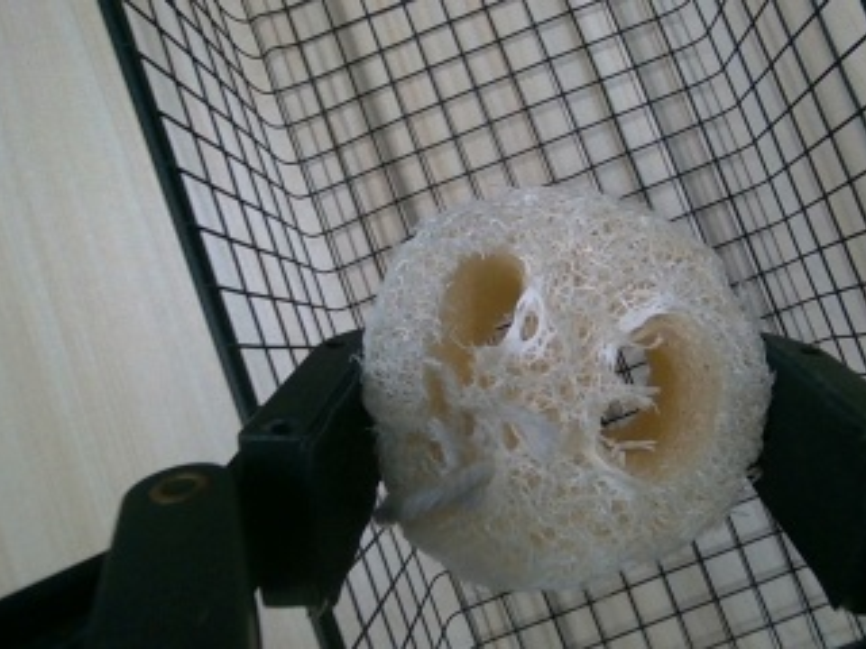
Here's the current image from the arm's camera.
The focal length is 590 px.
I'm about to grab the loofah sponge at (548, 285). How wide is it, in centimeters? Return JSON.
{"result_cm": 5.2}

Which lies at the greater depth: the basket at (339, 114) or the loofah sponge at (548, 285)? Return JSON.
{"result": "basket"}

